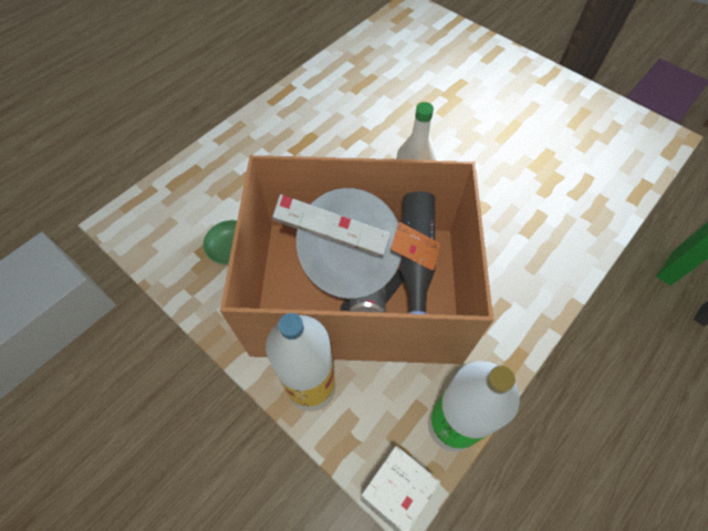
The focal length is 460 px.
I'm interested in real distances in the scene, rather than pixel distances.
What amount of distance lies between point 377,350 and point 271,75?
2258mm

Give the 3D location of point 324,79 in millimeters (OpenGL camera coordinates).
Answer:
(-78, 499, -1237)

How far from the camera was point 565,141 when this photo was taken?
112.9cm

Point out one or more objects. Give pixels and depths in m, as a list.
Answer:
- box (399,491): 0.589 m
- card (415,246): 0.785 m
- bottle (424,225): 0.805 m

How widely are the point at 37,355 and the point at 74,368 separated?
13.9 cm

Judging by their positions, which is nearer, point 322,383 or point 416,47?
point 322,383

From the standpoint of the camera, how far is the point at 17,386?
5.873 ft

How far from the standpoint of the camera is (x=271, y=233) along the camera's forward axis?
0.999 m

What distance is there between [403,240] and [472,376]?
0.274 m

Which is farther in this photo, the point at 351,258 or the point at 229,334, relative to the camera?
the point at 229,334

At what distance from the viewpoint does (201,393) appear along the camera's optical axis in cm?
177.6

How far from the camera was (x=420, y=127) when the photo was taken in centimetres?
78.3

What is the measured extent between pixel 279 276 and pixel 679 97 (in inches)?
88.80

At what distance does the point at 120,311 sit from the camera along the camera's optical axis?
6.365 ft

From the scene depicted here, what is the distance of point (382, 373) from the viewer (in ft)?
2.809

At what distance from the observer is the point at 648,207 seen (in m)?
1.034

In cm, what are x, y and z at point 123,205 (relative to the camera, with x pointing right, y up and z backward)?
(-51.9, 13.6, -104.1)

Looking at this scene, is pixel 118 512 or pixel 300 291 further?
pixel 118 512
